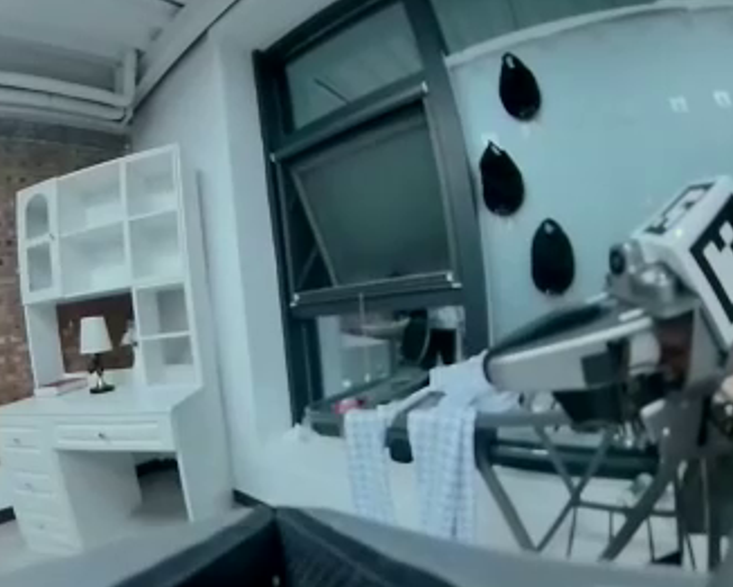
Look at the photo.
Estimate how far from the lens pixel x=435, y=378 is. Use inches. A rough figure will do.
36 inches
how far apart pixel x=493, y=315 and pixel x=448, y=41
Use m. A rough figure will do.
1.17 meters
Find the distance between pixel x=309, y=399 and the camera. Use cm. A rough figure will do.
175 centimeters
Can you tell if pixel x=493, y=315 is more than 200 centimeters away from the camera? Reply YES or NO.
NO
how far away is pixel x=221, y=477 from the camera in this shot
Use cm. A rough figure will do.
139 centimeters
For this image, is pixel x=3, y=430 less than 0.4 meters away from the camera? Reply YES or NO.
NO
